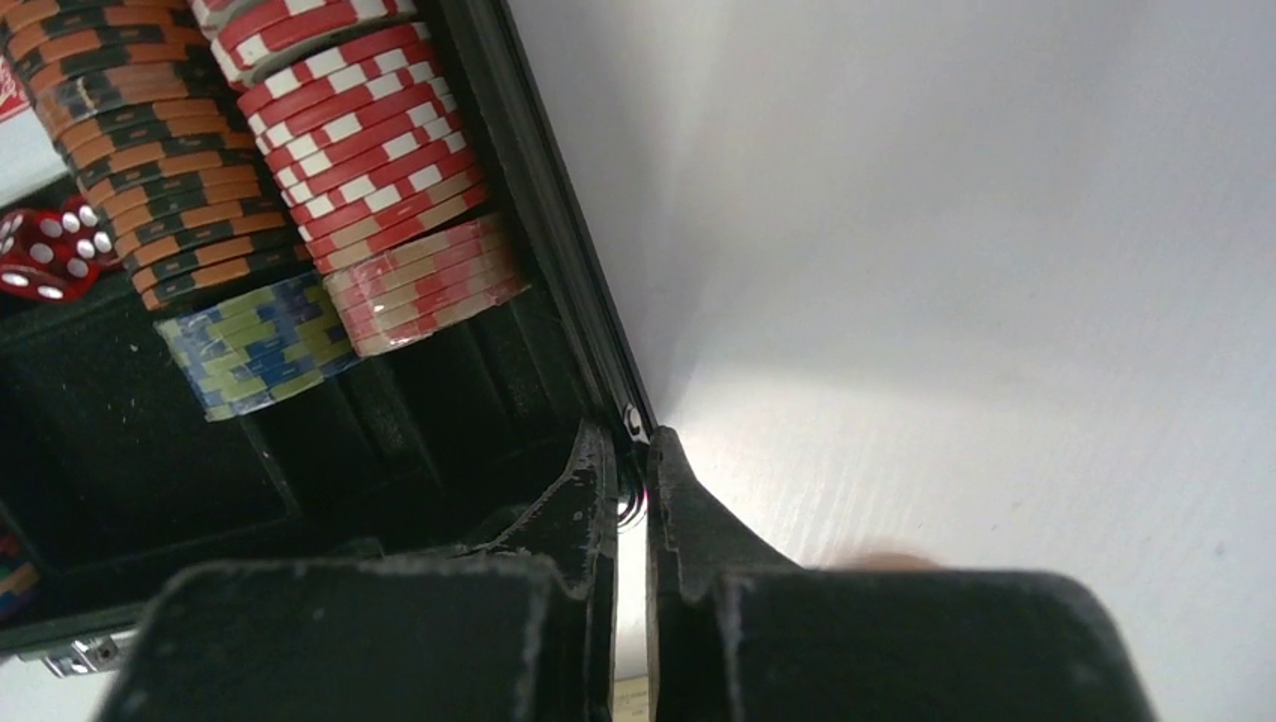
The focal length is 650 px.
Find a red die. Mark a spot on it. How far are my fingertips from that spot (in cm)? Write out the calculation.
Where the fingertips would meet: at (636, 435), depth ≈ 14.9 cm
Red die: at (45, 274), depth ≈ 16.2 cm
Ahead = object depth − fingertip depth = 16.2 − 14.9 = 1.3 cm
Right of the fingertips ≈ -14.9 cm
Down from the fingertips ≈ -3.9 cm
Total distance = √(ahead² + right² + down²) = √(1.3² + (-14.9)² + (-3.9)²) = 15.5 cm
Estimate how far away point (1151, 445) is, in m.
0.154
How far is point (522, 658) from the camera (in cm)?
3.2
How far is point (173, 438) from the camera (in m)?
0.184
